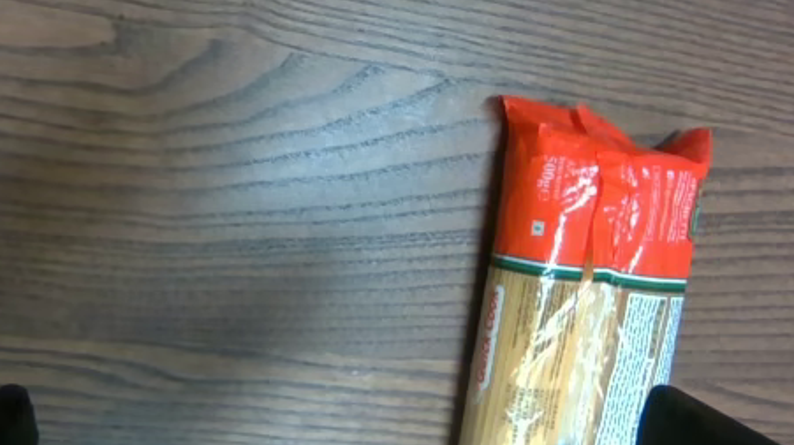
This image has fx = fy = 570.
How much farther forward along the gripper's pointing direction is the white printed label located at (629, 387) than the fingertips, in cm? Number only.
10.3
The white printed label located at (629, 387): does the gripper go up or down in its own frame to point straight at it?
down
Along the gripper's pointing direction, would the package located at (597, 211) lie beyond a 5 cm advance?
Yes.
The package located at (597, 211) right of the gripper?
Yes.
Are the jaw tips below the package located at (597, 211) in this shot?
Yes.
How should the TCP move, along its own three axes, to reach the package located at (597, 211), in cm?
right 10.5 / down 2.3 / forward 12.8
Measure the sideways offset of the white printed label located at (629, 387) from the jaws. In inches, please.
right 4.8
